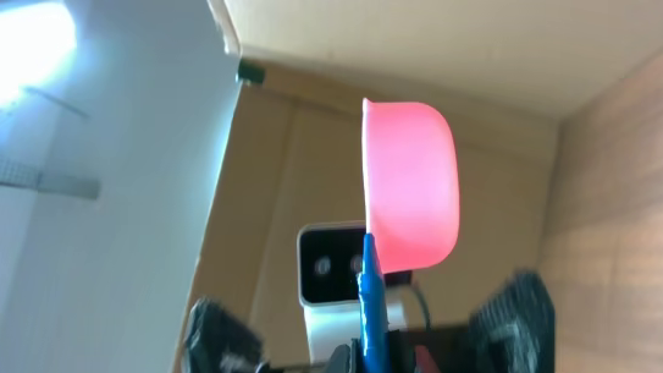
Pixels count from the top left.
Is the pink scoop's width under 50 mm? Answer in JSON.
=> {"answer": true}
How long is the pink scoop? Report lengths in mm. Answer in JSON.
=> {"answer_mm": 56}
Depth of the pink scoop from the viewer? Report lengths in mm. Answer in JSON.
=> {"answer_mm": 126}
